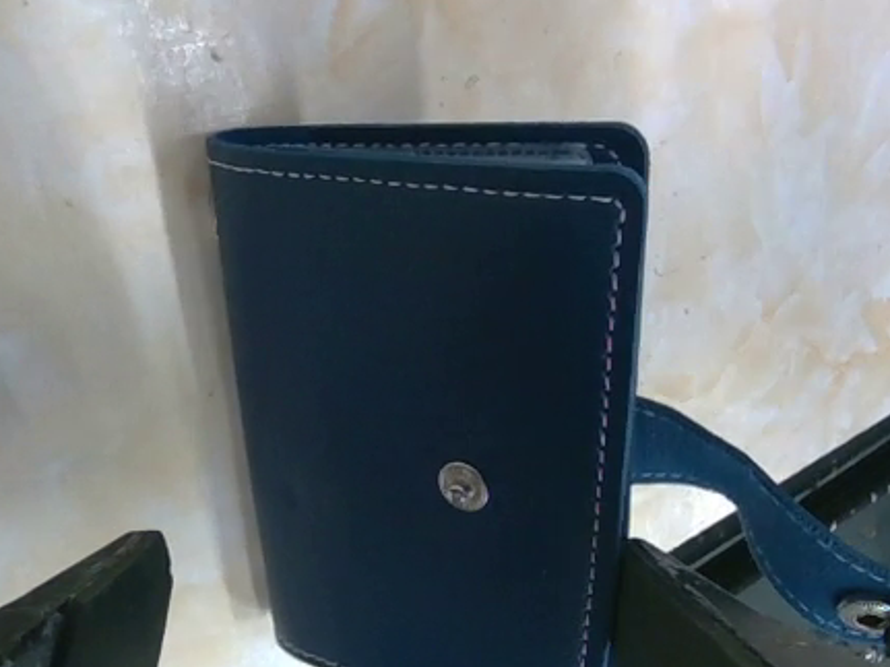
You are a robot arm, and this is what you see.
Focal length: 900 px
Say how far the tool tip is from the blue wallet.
Approximately 2.1 in.
